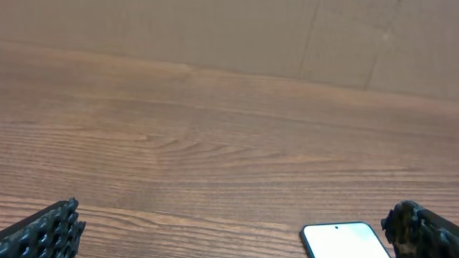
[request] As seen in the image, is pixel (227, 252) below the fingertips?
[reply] yes
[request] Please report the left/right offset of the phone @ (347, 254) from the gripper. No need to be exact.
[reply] right: 12 centimeters
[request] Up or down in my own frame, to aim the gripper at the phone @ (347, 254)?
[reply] down
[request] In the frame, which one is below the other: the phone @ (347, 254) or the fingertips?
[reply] the phone @ (347, 254)
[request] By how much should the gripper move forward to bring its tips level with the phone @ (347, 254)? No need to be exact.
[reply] ~12 centimeters
